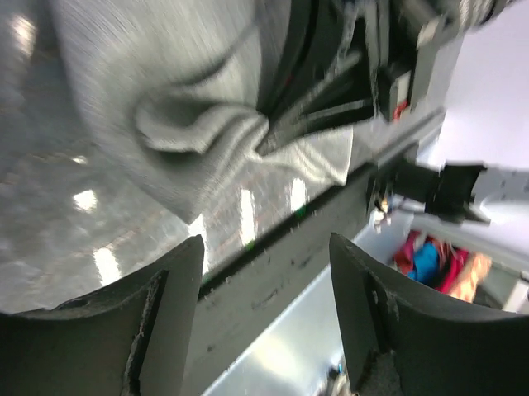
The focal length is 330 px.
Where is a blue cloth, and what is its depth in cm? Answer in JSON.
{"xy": [425, 270], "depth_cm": 85.4}
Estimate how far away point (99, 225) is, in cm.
16.2
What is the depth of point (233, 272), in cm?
27.7
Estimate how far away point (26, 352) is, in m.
0.046
